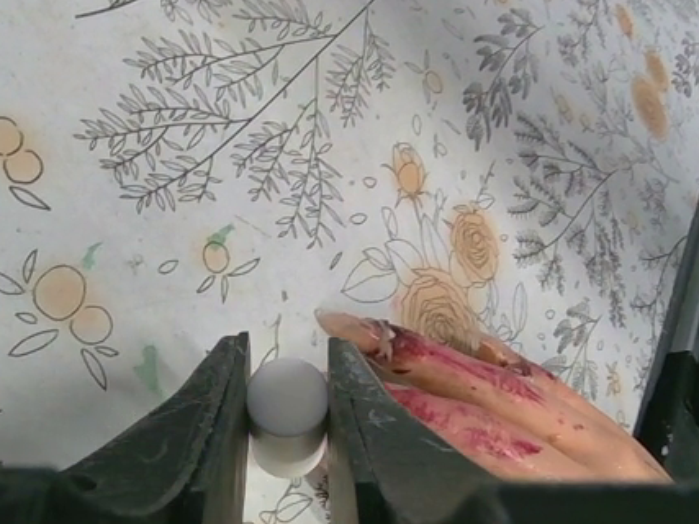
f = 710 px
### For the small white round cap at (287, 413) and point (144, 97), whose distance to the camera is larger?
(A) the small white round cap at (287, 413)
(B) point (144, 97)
B

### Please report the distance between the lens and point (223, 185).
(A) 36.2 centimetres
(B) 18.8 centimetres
B

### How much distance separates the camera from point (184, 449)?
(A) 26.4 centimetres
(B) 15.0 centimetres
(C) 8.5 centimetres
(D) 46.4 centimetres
C

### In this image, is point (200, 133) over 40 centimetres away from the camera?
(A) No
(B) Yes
A

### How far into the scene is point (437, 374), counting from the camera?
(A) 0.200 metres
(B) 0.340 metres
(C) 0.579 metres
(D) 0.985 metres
A

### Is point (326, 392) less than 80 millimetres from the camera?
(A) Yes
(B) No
B

